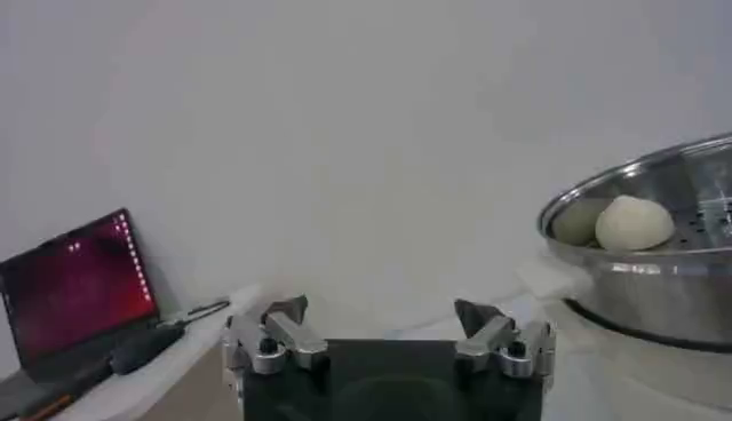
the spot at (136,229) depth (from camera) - 33.8 inches.
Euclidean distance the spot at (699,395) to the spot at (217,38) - 33.7 inches.
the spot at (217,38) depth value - 29.3 inches.
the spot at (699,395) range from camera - 10.9 inches.
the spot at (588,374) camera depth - 18.4 inches.
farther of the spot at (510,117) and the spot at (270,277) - The spot at (270,277).
